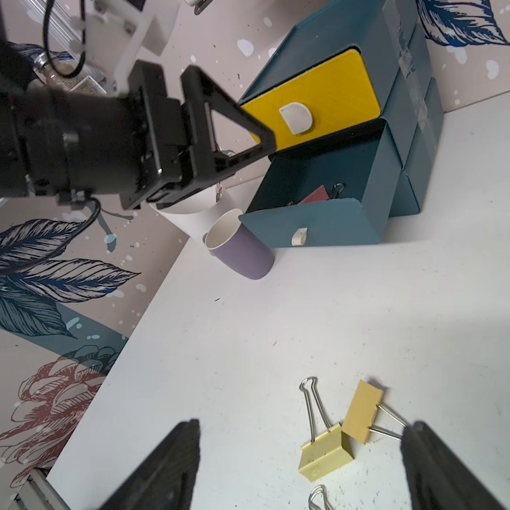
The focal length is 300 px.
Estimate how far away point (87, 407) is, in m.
0.66
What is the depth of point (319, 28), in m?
0.40
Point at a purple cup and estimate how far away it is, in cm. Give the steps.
Location: (232, 243)
Edges: (217, 219), (260, 278)
Apparent size = sqrt((260 - 217)^2 + (278 - 219)^2) = 73 px
True size ≈ 12.0 cm
Depth = focal length * true size / apparent size = 300 * 12.0 / 73 = 49.3 cm
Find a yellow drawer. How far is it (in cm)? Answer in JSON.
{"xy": [333, 89], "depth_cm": 32.1}
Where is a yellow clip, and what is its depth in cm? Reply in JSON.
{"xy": [328, 453], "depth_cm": 28.7}
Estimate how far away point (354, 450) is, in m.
0.30
